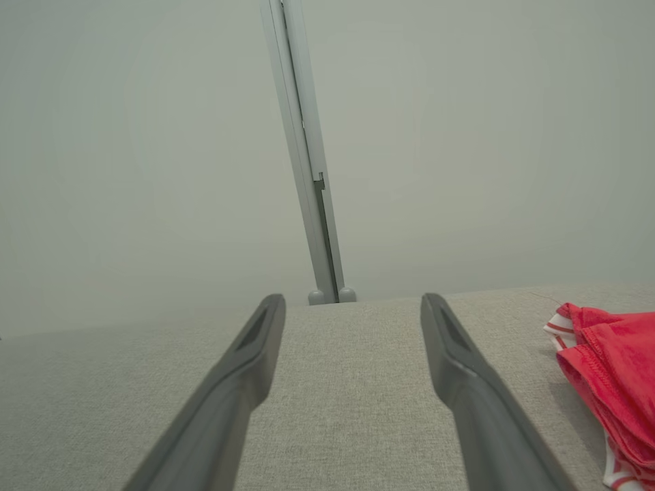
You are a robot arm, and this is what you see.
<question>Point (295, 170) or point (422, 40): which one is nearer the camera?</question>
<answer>point (422, 40)</answer>
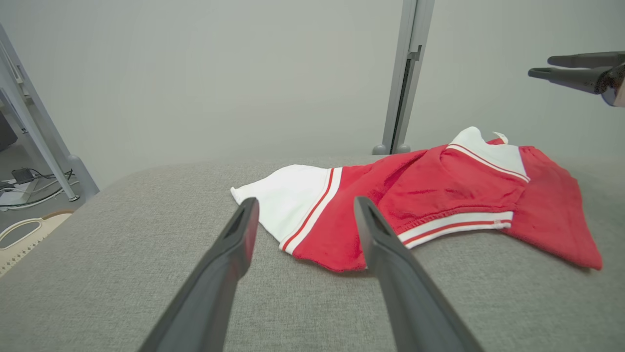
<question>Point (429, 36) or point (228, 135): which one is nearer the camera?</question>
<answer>point (429, 36)</answer>
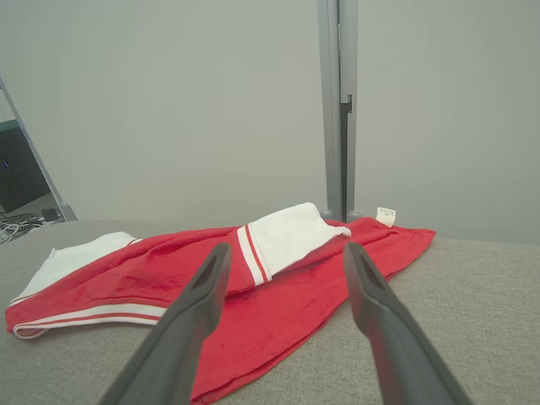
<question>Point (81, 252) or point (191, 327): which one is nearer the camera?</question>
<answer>point (191, 327)</answer>
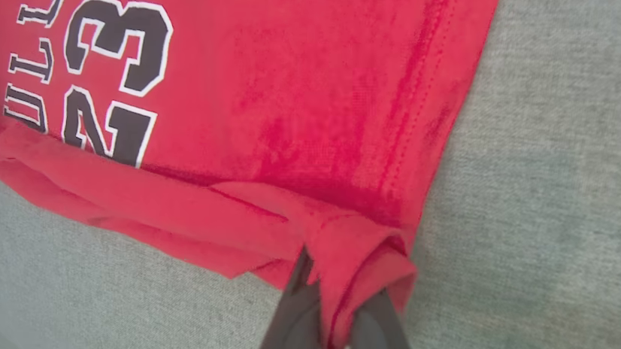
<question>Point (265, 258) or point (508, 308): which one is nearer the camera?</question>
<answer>point (508, 308)</answer>
